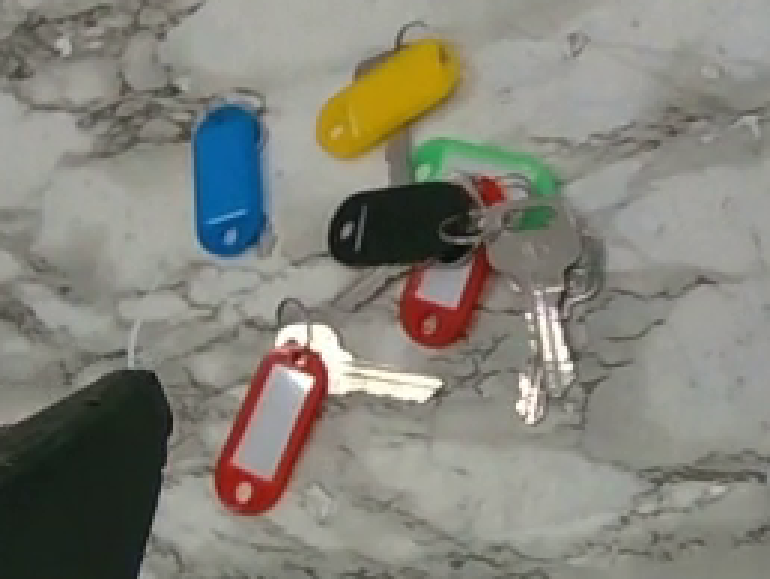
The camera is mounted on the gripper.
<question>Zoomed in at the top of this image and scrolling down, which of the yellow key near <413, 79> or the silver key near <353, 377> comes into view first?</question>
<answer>The yellow key</answer>
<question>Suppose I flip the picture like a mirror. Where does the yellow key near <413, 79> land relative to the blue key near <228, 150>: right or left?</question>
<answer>Left</answer>
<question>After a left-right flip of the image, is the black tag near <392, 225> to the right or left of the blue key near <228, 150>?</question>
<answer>Left</answer>
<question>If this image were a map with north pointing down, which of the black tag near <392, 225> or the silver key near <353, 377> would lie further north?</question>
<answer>The silver key</answer>
